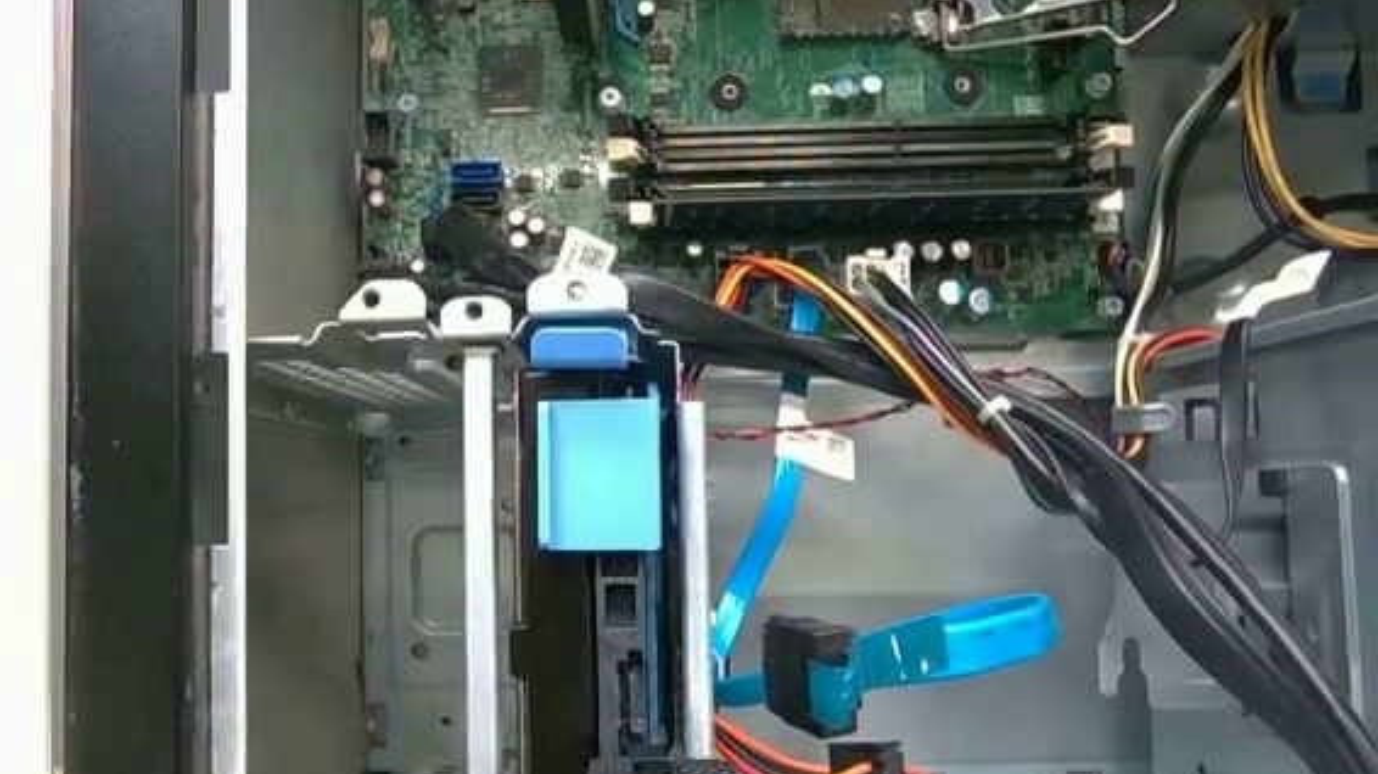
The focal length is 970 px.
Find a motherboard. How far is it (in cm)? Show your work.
Position in the image: (665, 49)
Opposite edges: (366, 90), (1121, 90)
Size in pixels = 1121 - 366 = 755 px
Actual size ~ 24.4 cm
Distance from the camera = focal length * actual size / size in pixels = 970 * 24.4 / 755 = 31.3 cm
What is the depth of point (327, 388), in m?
0.254
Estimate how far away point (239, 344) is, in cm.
16.1
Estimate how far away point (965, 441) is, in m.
0.321
